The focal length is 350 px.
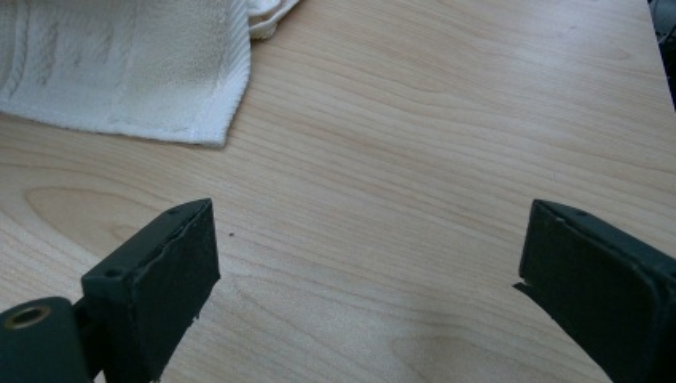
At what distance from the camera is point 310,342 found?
11.3 centimetres

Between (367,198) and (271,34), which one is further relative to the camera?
(271,34)

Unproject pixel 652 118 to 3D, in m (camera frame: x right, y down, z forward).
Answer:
(0.172, -0.039, 0.188)

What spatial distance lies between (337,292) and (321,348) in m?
0.019

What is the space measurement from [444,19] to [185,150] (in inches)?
6.98

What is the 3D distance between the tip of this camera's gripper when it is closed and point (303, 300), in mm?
38

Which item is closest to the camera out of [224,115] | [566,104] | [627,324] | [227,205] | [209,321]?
[627,324]

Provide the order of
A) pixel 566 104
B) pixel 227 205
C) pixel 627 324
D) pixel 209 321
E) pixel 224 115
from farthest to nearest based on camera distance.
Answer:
pixel 566 104 > pixel 224 115 > pixel 227 205 > pixel 209 321 > pixel 627 324

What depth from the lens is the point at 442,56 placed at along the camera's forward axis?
0.657ft

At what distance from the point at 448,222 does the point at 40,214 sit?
156 millimetres

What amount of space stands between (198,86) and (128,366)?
140 millimetres

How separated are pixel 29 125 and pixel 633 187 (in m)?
0.272

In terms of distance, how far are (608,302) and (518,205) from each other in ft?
0.293

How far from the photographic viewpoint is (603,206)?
0.502ft

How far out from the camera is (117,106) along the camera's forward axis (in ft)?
0.518

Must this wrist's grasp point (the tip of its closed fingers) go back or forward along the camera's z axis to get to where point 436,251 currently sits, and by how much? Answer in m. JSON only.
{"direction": "forward", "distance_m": 0.022}

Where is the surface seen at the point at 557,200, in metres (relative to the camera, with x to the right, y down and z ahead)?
(0.097, 0.004, 0.153)

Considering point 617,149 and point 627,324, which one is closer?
point 627,324

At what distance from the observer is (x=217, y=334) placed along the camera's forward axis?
0.111m

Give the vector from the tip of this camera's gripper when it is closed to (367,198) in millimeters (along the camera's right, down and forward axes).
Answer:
(4, -3, 31)

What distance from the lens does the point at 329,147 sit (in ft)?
0.513

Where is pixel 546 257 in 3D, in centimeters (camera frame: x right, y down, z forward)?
(4.9, 1.6, 8.1)

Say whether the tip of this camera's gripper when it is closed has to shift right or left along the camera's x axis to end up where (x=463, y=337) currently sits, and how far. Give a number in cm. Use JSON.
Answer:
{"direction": "right", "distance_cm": 3.4}

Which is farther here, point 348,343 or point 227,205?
point 227,205

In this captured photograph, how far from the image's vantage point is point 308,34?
0.200m

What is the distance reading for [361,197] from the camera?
0.144 m

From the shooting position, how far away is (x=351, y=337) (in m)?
0.115
